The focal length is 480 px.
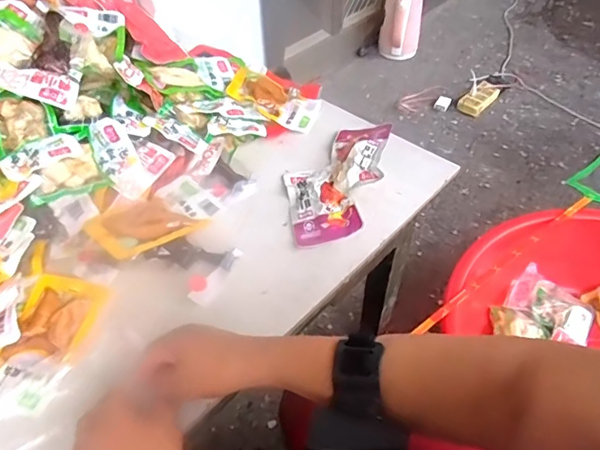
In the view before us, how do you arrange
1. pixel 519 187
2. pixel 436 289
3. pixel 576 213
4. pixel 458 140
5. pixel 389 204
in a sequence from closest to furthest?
pixel 389 204 < pixel 576 213 < pixel 436 289 < pixel 519 187 < pixel 458 140

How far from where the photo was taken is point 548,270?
1029mm

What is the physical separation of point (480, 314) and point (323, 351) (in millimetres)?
744

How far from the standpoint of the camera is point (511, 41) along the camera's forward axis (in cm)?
190.4

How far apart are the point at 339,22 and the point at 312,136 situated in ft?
3.601

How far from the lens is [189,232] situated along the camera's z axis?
0.549m

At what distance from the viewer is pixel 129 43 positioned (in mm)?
718

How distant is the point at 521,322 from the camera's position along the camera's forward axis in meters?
0.978

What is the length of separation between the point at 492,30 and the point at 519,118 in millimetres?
664

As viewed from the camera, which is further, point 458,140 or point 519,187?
point 458,140

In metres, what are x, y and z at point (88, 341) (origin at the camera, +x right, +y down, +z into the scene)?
(-0.204, 0.113, 0.476)

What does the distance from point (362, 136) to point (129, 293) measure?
369 millimetres

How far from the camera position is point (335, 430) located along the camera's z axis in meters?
0.342

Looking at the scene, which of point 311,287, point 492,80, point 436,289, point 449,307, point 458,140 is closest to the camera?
point 311,287

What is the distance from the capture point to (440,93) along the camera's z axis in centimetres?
158.0

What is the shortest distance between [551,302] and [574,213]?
19.0cm

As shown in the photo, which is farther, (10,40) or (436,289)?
(436,289)

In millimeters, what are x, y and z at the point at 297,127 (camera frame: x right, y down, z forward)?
(-3, -149, 724)

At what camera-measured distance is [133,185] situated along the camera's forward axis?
578 millimetres

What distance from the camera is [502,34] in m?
1.956

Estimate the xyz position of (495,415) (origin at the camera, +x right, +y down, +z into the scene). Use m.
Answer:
(0.130, 0.127, 0.318)

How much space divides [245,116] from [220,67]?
10.9 cm

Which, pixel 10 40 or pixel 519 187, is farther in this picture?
pixel 519 187
